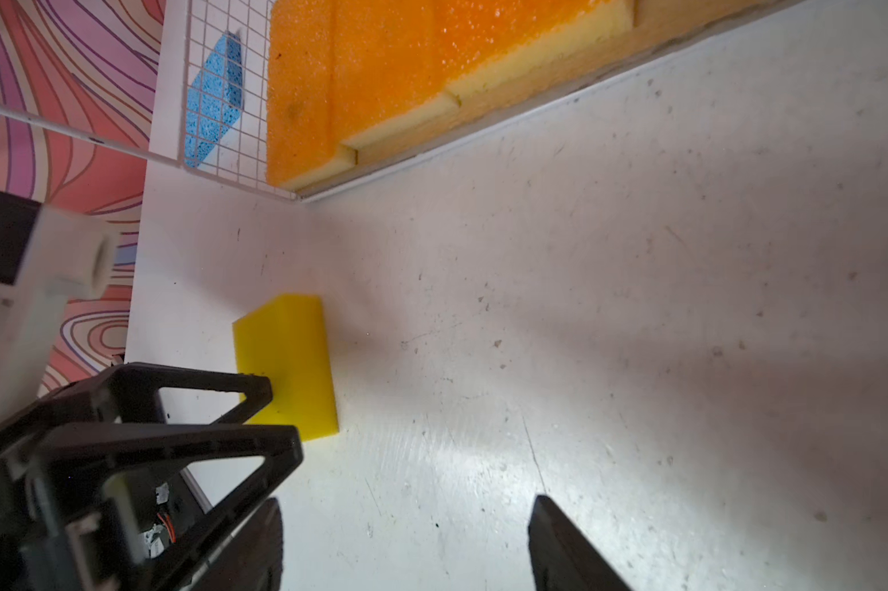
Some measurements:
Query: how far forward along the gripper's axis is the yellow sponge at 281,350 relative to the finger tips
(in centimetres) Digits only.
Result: 13.7
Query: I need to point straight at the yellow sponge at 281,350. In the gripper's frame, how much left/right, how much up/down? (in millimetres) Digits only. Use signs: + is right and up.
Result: -70, -46
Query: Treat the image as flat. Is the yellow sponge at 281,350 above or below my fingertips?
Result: above
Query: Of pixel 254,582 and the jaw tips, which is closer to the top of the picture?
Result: the jaw tips
